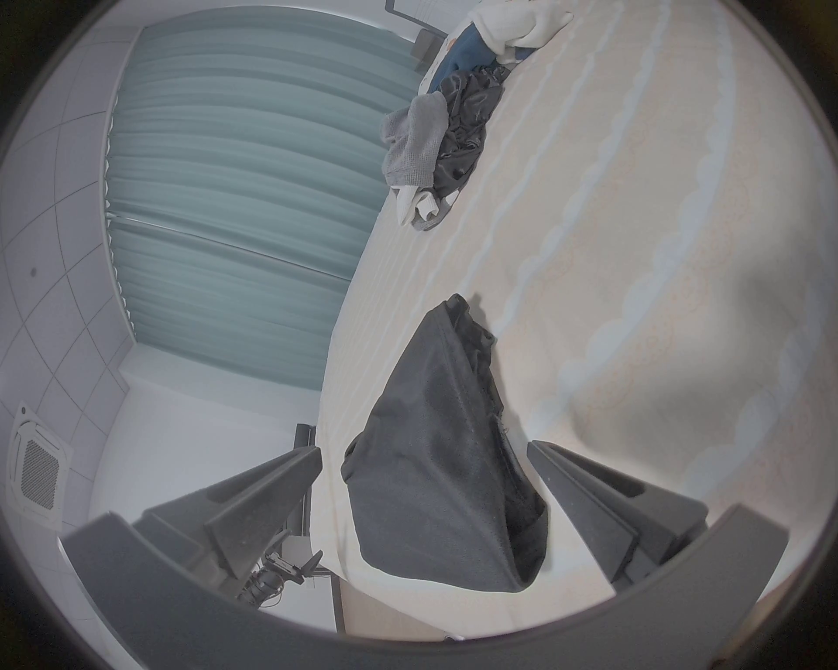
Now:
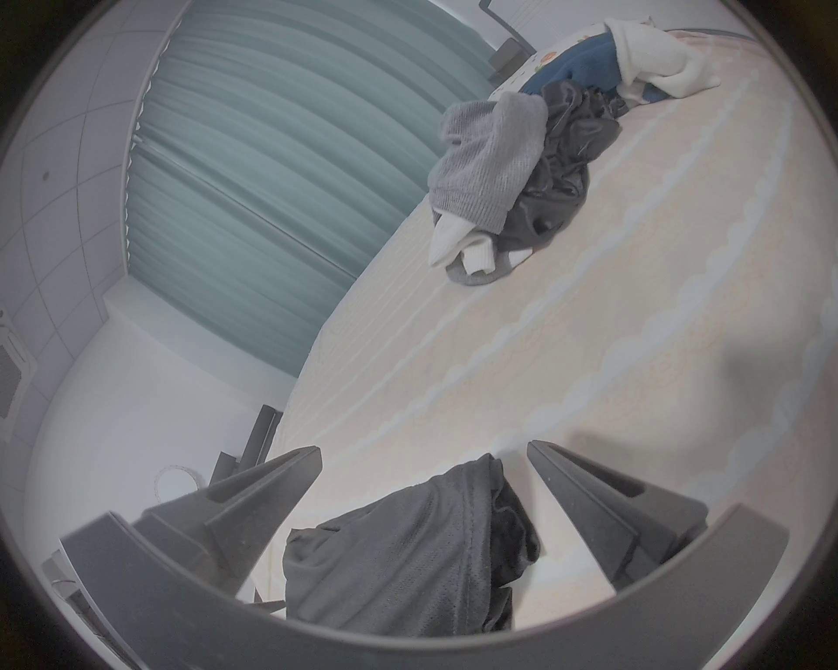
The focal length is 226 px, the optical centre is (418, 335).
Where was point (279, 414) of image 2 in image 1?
[314, 428]
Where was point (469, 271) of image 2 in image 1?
[424, 217]
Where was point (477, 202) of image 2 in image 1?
[412, 173]
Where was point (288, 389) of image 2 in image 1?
[317, 401]
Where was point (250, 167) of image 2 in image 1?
[228, 209]
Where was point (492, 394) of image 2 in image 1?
[451, 271]
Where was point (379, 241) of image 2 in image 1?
[361, 240]
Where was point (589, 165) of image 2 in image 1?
[486, 124]
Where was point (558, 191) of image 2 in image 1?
[463, 149]
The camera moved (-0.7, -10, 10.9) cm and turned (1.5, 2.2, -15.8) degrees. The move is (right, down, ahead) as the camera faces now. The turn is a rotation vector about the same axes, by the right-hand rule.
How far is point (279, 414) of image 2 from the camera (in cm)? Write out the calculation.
Same point in image 1: (314, 428)
Lens distortion: too large to triangulate
Depth: about 213.6 cm
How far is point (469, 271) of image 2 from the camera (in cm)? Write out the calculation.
Same point in image 1: (424, 217)
Lens distortion: too large to triangulate
Depth: about 22.8 cm
